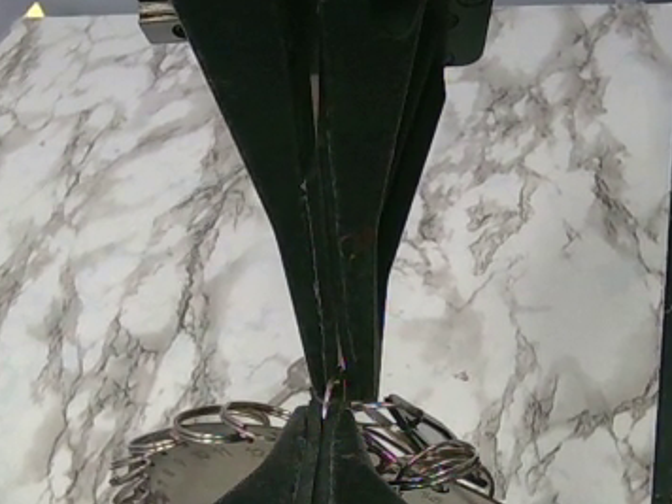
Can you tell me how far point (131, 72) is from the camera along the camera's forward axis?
757 millimetres

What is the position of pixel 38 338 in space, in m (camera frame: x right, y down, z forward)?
(-0.209, 0.061, 0.521)

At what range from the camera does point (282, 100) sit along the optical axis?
0.123m

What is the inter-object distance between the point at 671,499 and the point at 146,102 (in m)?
0.561

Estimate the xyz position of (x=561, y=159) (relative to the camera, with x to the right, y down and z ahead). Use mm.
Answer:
(164, -67, 544)

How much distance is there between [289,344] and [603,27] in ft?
1.325

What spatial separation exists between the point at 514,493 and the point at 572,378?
0.263ft

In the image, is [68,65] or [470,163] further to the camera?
[68,65]

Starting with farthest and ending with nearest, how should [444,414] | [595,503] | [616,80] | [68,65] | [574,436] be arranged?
[68,65] → [616,80] → [444,414] → [574,436] → [595,503]

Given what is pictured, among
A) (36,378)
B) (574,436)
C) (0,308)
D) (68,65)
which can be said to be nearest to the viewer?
(574,436)

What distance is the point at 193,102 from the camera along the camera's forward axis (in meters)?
0.696

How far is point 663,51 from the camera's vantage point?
60.9cm

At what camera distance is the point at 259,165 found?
12.9 centimetres

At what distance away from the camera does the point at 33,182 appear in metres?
0.658

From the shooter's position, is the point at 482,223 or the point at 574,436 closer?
the point at 574,436

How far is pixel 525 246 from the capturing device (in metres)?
0.490

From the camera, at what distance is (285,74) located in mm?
121

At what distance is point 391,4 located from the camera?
114 millimetres

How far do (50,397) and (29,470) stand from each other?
2.11 inches

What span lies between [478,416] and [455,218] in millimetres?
163

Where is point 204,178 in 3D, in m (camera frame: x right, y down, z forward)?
(-0.106, -0.058, 0.611)

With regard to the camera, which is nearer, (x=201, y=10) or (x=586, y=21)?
(x=201, y=10)

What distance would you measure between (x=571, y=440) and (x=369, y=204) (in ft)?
0.990
